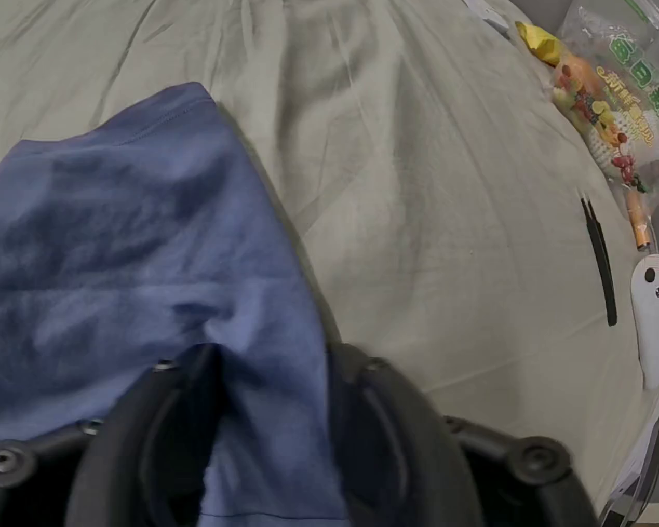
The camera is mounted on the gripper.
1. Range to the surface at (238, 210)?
about 120mm
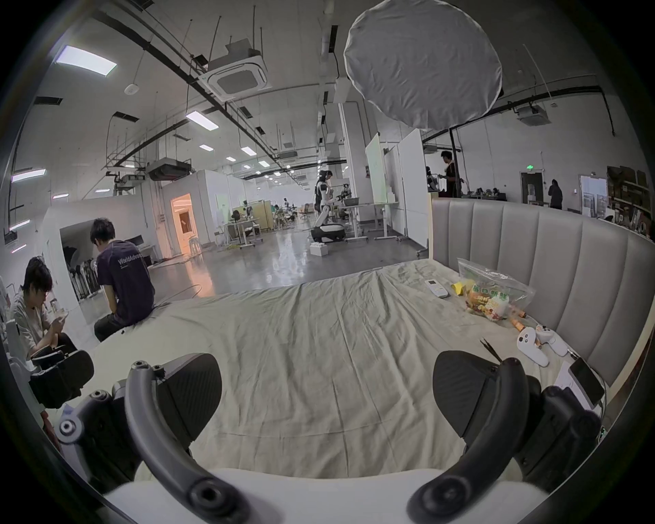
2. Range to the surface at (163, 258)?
about 5361mm
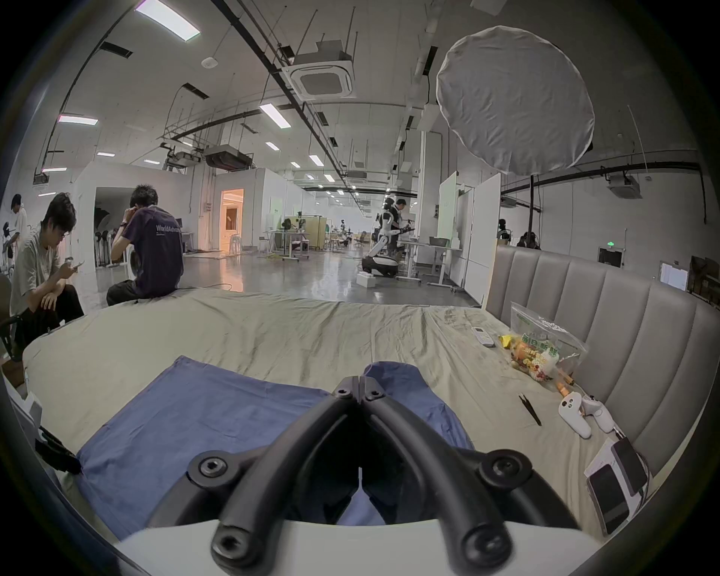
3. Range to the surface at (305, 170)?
about 6953mm
